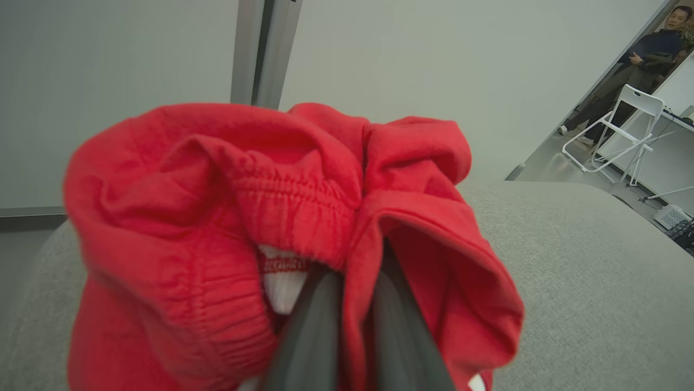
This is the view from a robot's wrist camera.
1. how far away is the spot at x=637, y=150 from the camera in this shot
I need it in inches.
97.7in
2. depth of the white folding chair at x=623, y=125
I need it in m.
2.486m
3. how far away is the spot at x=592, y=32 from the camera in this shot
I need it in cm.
61.7cm
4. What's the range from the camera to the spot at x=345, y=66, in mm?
462mm
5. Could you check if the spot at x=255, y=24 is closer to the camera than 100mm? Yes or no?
no
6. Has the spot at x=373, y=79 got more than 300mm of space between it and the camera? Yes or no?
yes
